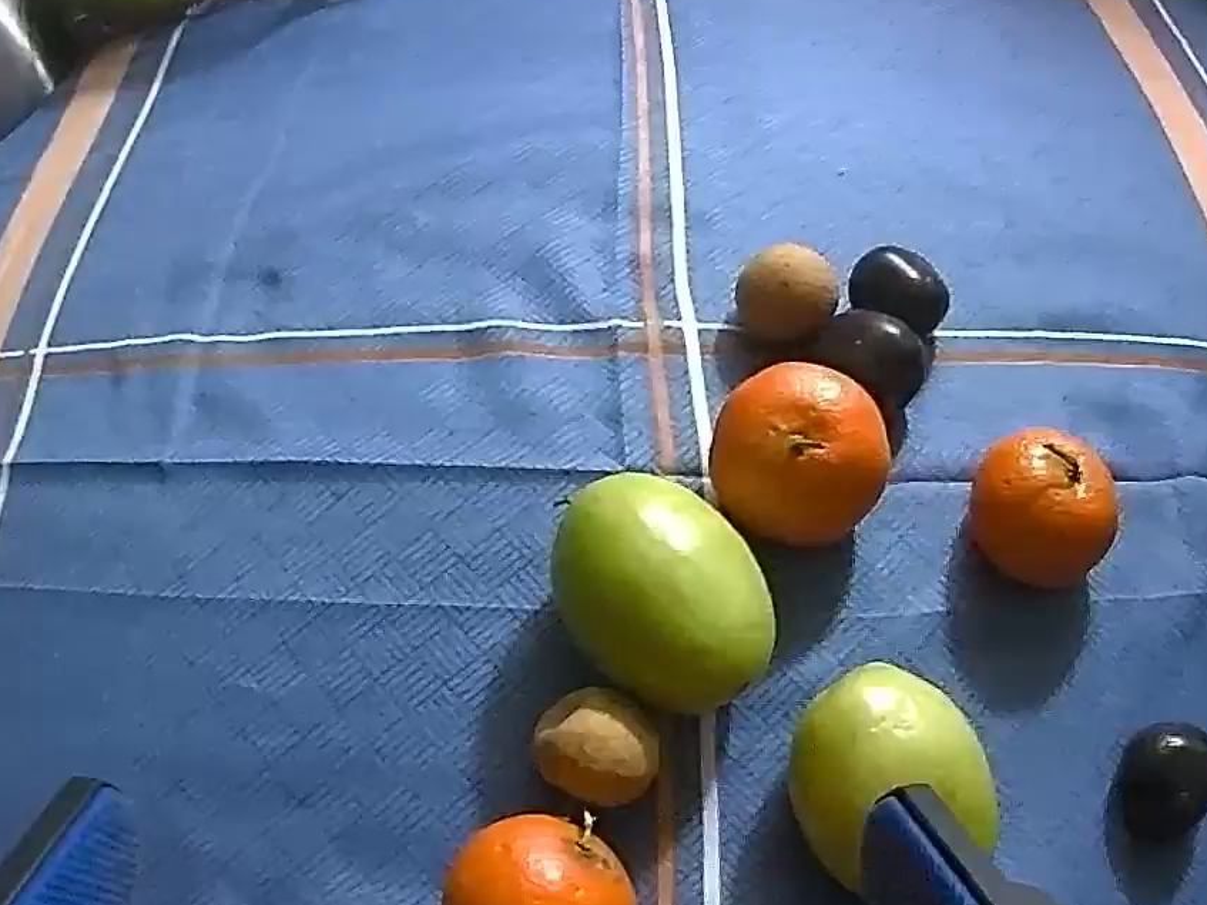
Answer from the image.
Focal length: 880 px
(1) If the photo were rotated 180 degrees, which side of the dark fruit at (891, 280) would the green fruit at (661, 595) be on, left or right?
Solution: Right
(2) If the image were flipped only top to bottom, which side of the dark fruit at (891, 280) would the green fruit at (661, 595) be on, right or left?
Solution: Left
